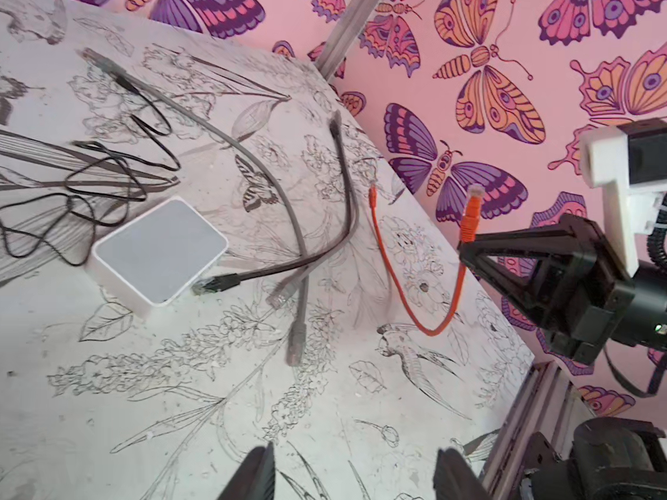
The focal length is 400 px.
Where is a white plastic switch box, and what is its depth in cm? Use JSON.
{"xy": [150, 259], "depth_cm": 32.7}
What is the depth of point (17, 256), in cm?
28.7
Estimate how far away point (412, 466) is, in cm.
39.4
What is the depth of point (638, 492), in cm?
36.4
